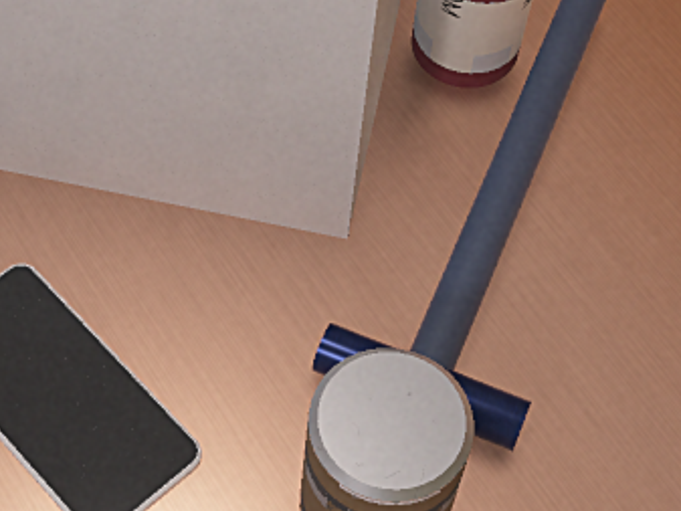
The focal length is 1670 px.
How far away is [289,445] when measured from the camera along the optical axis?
85.7 cm

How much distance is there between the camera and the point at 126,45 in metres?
0.800

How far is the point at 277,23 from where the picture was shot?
762mm

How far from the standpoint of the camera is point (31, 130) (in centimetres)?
88.5

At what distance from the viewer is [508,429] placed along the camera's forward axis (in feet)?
2.769

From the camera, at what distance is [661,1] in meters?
1.013

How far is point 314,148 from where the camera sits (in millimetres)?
847
